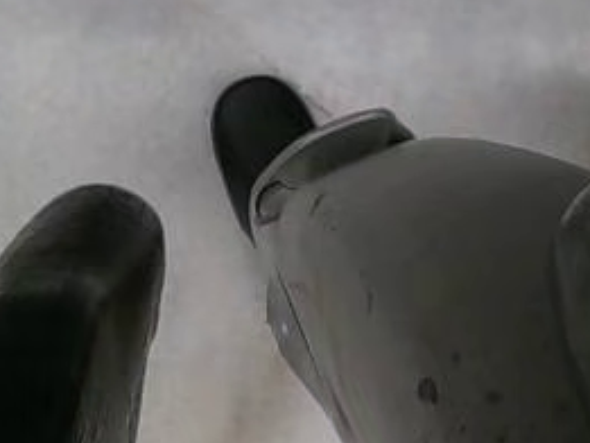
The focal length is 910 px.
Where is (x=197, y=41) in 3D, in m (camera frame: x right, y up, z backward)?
(-0.062, 0.114, -0.576)

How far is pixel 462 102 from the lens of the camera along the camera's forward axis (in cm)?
59.7

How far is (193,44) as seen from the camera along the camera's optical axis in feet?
1.889

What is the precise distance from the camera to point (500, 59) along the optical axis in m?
0.595

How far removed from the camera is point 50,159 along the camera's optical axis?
22.85 inches

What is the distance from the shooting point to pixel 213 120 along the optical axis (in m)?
0.584

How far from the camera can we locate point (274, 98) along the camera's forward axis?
57.4 centimetres

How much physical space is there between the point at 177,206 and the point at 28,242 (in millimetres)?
502

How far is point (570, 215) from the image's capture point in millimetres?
101

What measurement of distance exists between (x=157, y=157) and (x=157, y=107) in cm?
3.2

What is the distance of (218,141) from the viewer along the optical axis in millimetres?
579

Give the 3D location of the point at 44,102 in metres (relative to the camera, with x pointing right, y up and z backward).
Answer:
(-0.160, 0.075, -0.574)

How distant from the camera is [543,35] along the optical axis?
1.954 feet

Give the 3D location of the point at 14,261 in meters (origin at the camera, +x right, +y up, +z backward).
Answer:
(-0.028, -0.004, -0.090)
